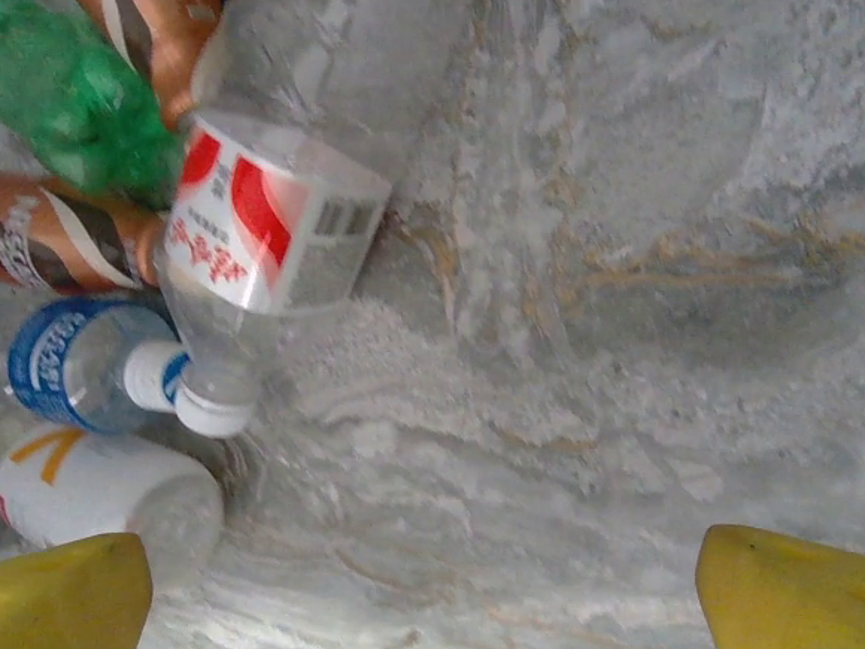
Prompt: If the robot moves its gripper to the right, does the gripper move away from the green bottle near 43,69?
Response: Yep.

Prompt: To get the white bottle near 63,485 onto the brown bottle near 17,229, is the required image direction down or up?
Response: Up.

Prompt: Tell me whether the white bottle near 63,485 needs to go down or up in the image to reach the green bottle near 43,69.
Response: Up.

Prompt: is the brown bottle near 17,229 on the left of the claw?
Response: Yep.

